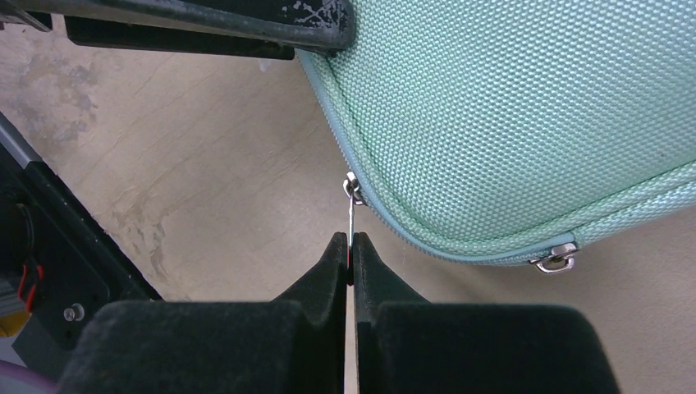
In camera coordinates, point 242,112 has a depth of 22.9cm.
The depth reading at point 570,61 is 9.7cm.
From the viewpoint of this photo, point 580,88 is 9.7cm away.
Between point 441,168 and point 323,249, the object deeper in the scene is point 323,249.
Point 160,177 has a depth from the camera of 25.0cm.
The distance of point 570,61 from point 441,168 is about 4.5cm.
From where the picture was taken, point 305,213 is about 22.2cm away.
